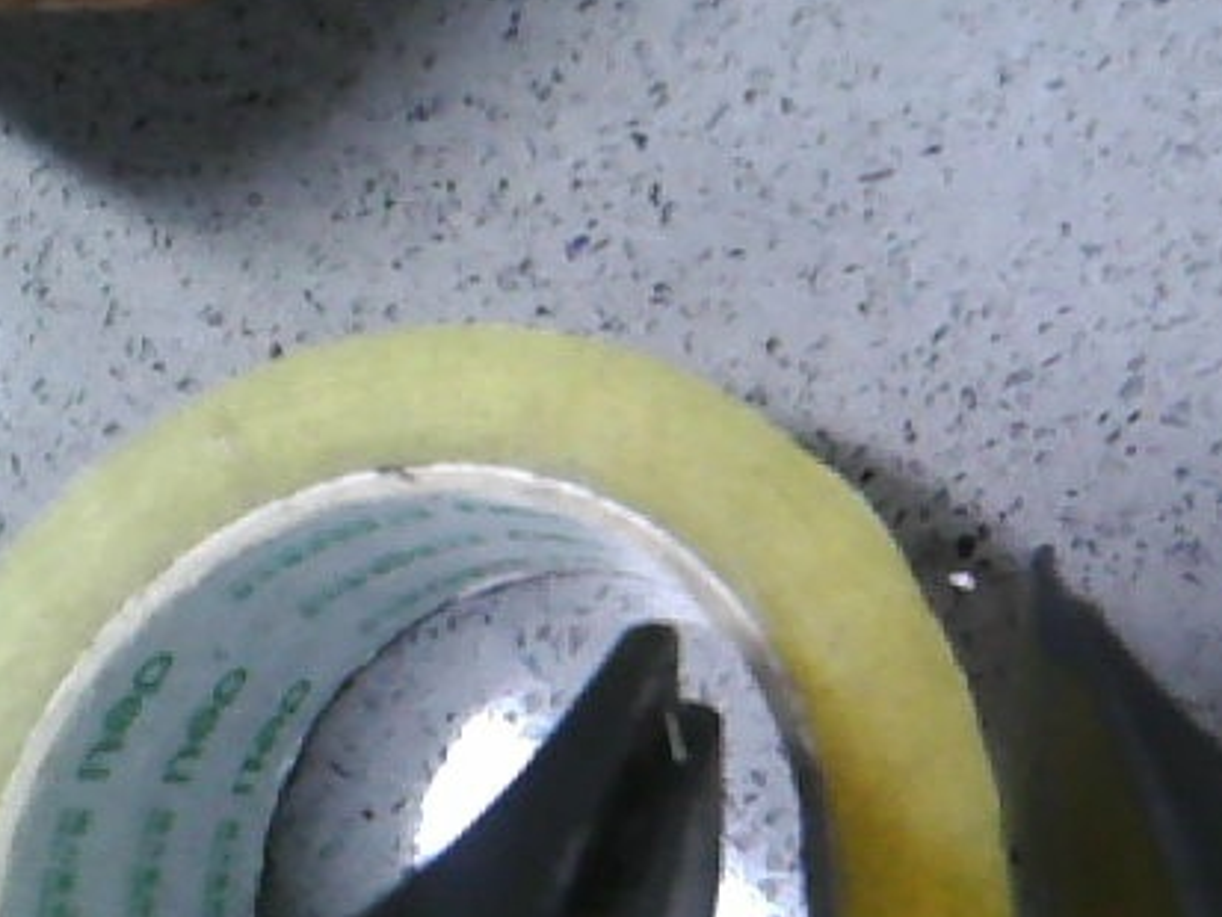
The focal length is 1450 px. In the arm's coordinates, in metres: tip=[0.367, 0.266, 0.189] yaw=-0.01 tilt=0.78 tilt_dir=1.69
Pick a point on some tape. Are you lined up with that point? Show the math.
Tape: at (102, 729)
Where the gripper would land if lowered straight down: (890, 749)
Error right in the image ~ -0.079 m
Error up in the image ~ 0.005 m
Image right, in the arm's axes = (cos(yaw), sin(yaw)) = (cos(-0.01), sin(-0.01)) = (1.000, -0.010)
Image up, in the arm's axes = (-sin(yaw), cos(yaw)) = (0.010, 1.000)
Move = error right * image right + error up * image up = -0.079 * (1.000, -0.010) + 0.005 * (0.010, 1.000) = (-0.079, 0.006) m
Target = tip + move = (0.367, 0.266) + (-0.079, 0.006) = (0.288, 0.272) m
Distance to move = sqrt((-0.079)**2 + 0.006**2) = 0.079 m
Lined up (within 0.02 m)? 0.079 >= 0.02, so no
